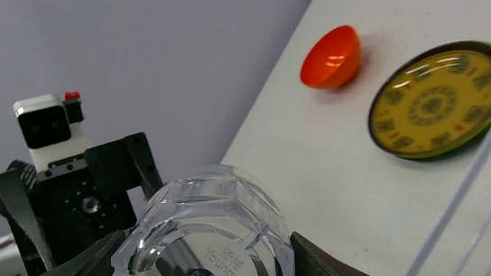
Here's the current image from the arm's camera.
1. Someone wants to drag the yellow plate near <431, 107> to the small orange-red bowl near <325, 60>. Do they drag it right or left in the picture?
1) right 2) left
2
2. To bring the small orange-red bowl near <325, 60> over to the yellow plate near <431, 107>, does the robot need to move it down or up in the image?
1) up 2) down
2
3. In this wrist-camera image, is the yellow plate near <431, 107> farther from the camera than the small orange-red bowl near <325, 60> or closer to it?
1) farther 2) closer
2
